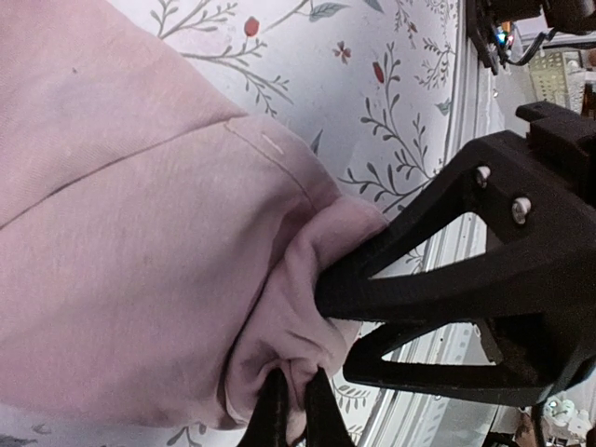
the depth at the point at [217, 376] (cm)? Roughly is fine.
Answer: 8 centimeters
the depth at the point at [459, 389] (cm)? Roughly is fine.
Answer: 9 centimeters
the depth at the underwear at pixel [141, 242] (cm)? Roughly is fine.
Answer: 6 centimeters
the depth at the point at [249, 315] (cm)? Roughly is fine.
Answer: 9 centimeters
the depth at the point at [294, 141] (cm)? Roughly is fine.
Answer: 9 centimeters
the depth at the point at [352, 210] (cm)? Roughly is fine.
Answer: 10 centimeters
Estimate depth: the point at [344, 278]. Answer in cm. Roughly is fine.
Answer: 9 centimeters
